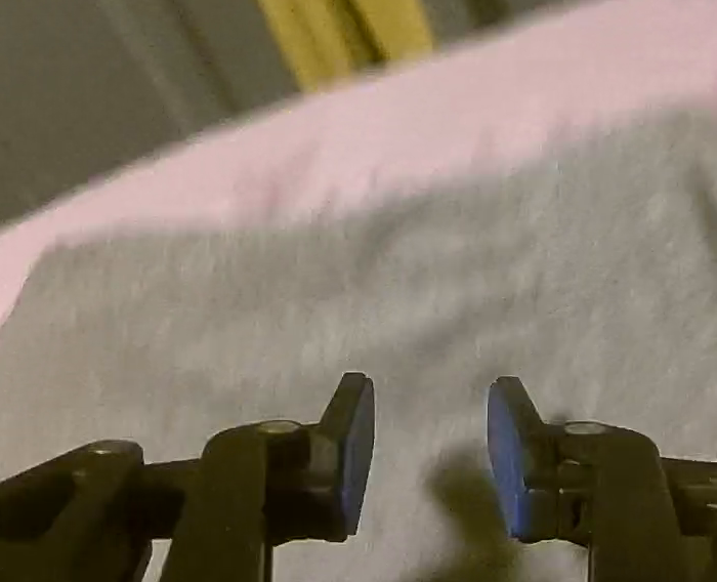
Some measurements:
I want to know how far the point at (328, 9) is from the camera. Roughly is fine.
1.2 metres from the camera.
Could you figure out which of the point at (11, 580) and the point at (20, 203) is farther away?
The point at (20, 203) is further away.
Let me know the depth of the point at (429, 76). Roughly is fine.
Its depth is about 0.5 metres.
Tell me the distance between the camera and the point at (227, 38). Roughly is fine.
Roughly 1.2 metres from the viewpoint.
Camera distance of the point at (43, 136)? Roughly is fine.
That's 1.3 metres.
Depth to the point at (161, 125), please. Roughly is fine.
The depth is 1.3 metres.
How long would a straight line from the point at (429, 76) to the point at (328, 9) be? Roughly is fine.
Estimated: 0.7 metres.
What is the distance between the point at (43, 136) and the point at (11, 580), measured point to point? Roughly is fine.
Close to 1.4 metres.
